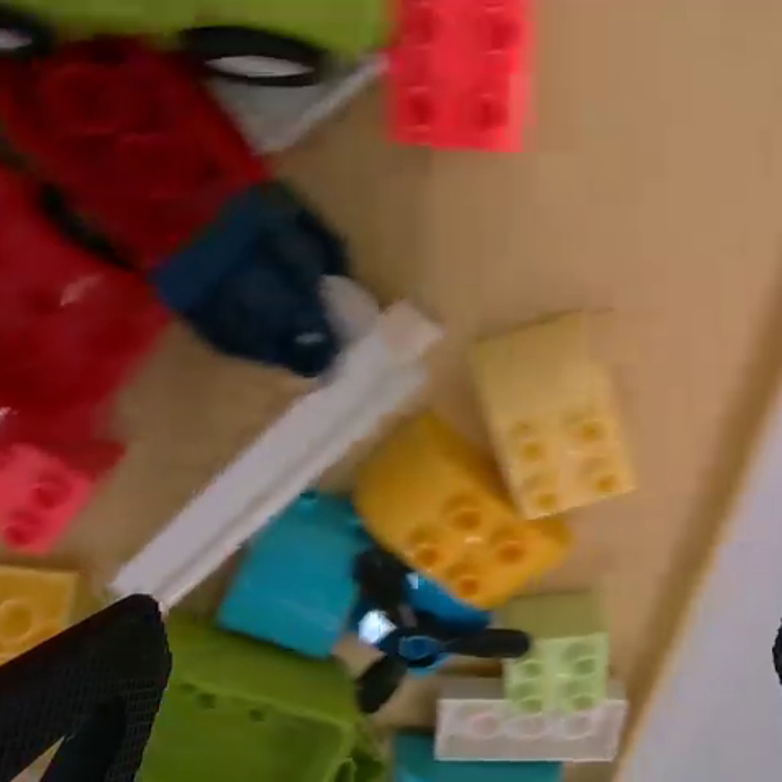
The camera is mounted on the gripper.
**how far is the white bar located at column 276, row 456 away from the gripper tips
Roughly is fine.**
That's about 7 cm.

**how far is the orange-yellow curved block located at column 456, row 510 away from the gripper tips
Roughly is fine.**
That's about 8 cm.

**how far is the pale yellow block located at column 556, row 413 away from the gripper tips
Roughly is fine.**
That's about 8 cm.

